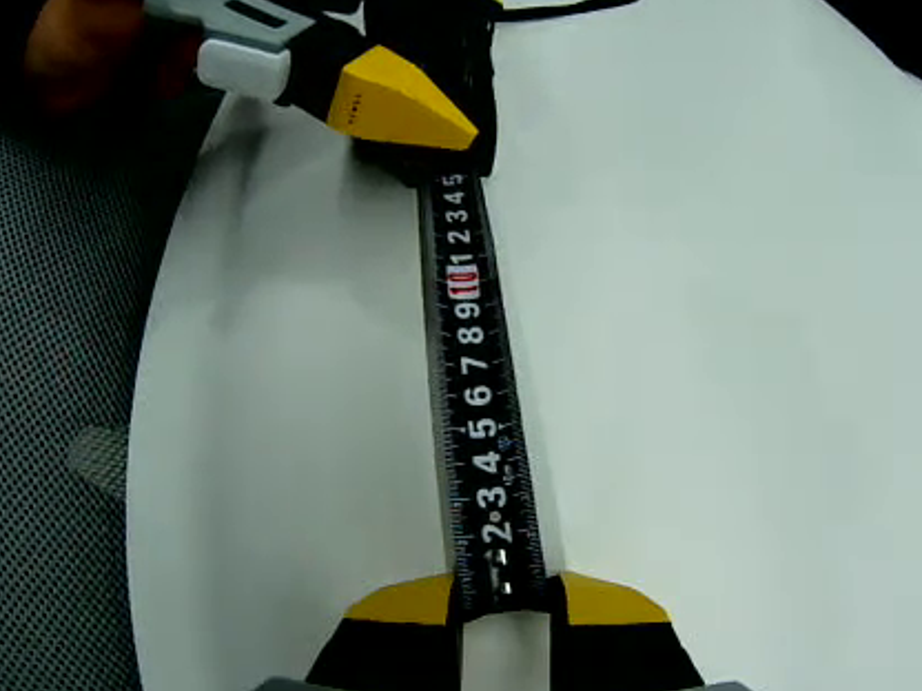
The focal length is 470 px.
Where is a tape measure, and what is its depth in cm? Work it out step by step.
Location: (486, 477)
Opposite edges: (432, 400), (516, 389)
Apparent size = √((516 − 432)² + (400 − 389)²) = 85 px
Physical size ≈ 2.3 cm
Depth = focal length × physical size / apparent size = 470 × 2.3 / 85 = 12.7 cm
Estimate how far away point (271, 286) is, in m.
0.174
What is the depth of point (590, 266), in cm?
16.8
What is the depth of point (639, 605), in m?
0.086
